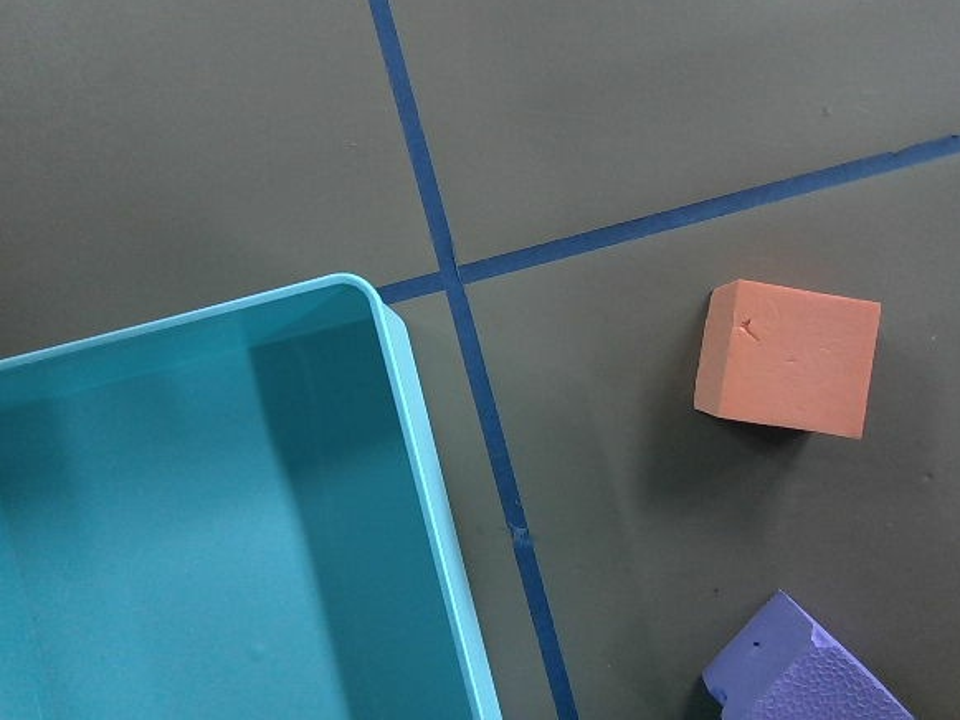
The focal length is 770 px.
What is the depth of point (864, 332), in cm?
33.3
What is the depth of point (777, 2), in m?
0.39
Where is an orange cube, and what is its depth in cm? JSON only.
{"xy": [790, 359], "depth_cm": 33.3}
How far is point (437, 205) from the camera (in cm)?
39.3
